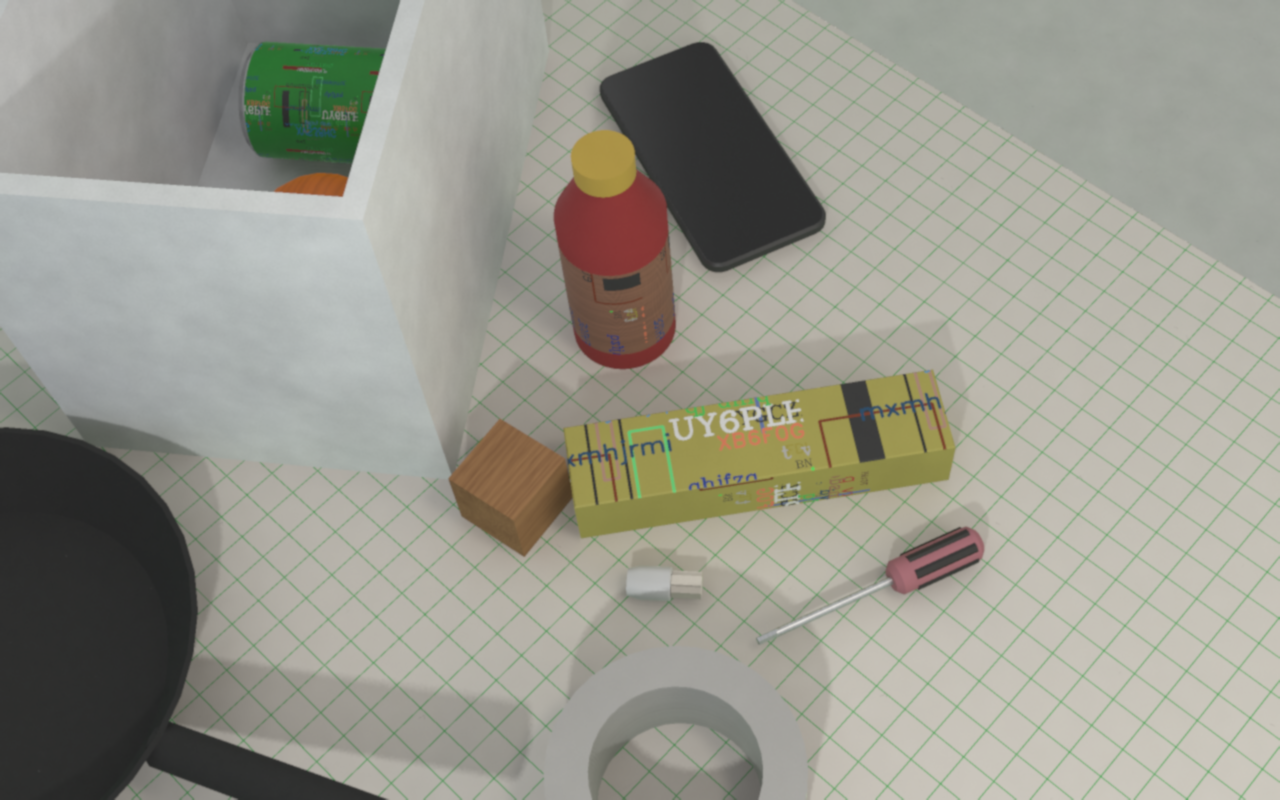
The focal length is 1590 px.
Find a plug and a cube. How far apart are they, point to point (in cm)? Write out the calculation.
Plug: pixel (663, 583), depth ≈ 76.9 cm
Cube: pixel (511, 487), depth ≈ 77.1 cm
Gap in the image plane ≈ 8.7 cm
Depth gap = 77.1 − 76.9 = 0.2 cm
Total distance = √(gap in the image plane² + depth gap²) = √(8.7² + 0.2²) = 8.7 cm
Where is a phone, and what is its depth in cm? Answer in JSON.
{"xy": [712, 157], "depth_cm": 91.1}
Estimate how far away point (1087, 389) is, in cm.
82.6
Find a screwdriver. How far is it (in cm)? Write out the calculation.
Position in the image: (908, 572)
Opposite edges: (757, 641), (981, 538)
Span in pixels = √((981 − 757)² + (641 − 538)²) = 247 px
Real span ≈ 12.0 cm
Distance from the camera = focal length × real span / span in pixels = 1590 × 12.0 / 247 = 77.2 cm
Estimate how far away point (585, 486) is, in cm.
77.5
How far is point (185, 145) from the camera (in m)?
0.911
